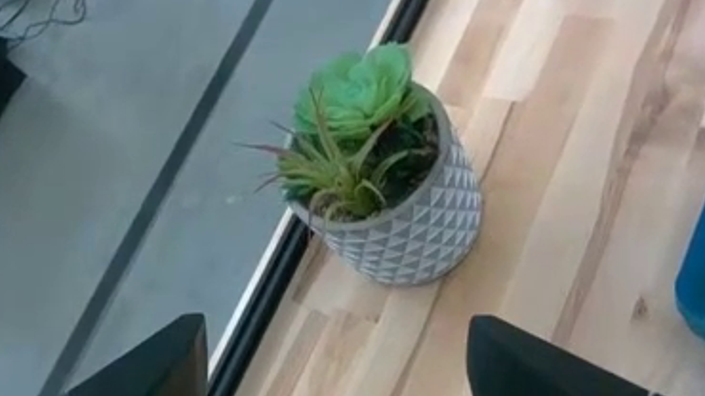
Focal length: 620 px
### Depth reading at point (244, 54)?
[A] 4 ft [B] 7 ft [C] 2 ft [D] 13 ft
[B] 7 ft

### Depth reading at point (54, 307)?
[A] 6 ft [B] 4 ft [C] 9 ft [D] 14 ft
[A] 6 ft

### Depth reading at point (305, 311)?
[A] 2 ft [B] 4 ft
[A] 2 ft

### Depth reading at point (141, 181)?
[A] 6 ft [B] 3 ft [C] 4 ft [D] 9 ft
[A] 6 ft

